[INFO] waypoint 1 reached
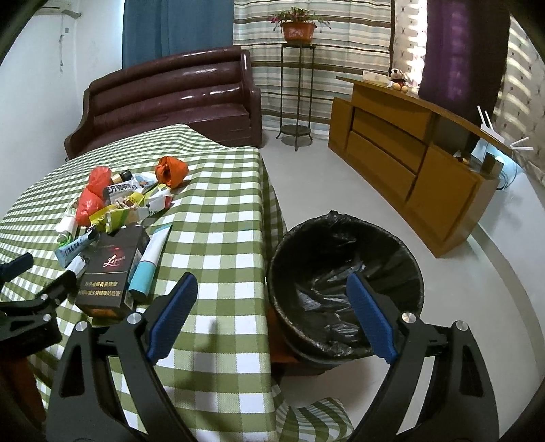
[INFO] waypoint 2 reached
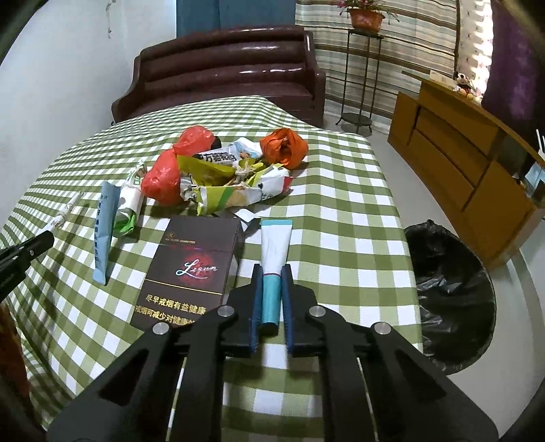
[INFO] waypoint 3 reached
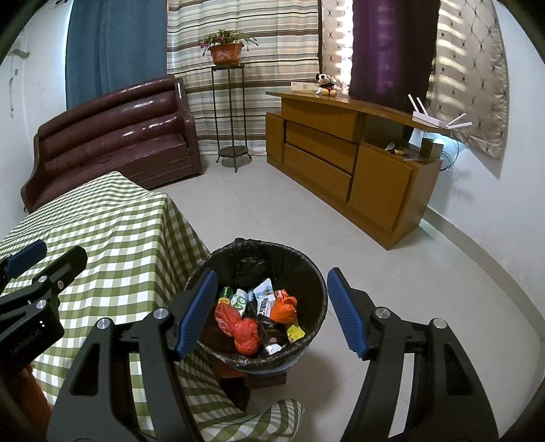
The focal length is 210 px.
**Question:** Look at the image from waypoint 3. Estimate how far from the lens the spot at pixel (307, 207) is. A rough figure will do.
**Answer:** Roughly 135 cm.

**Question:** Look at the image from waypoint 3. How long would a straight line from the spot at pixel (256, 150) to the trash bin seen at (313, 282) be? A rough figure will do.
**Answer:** Roughly 192 cm.

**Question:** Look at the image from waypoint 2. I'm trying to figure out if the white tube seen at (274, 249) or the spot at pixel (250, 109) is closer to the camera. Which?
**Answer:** The white tube seen at (274, 249).

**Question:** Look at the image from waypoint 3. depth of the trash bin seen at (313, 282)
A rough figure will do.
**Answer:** Roughly 31 cm.

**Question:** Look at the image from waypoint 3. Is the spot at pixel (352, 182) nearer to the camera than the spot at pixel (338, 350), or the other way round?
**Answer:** The spot at pixel (338, 350).

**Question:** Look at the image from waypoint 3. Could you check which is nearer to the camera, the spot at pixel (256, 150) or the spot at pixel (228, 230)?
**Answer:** The spot at pixel (228, 230).

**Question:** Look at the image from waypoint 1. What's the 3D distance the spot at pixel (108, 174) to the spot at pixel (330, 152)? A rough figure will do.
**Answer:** Roughly 175 cm.

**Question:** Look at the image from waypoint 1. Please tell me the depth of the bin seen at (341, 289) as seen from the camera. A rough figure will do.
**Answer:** Roughly 34 cm.

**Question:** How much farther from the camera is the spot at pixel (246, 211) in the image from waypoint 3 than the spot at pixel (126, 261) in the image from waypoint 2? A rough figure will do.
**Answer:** 119 cm.

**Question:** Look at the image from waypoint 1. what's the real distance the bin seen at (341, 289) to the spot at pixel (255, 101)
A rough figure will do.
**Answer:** Roughly 156 cm.

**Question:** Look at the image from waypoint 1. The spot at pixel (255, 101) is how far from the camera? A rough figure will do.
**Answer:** Roughly 147 cm.

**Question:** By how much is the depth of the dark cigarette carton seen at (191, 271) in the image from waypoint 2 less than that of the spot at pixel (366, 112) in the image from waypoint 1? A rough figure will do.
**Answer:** 104 cm.

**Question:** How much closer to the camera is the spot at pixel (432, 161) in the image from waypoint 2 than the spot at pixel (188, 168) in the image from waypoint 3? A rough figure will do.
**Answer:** 66 cm.

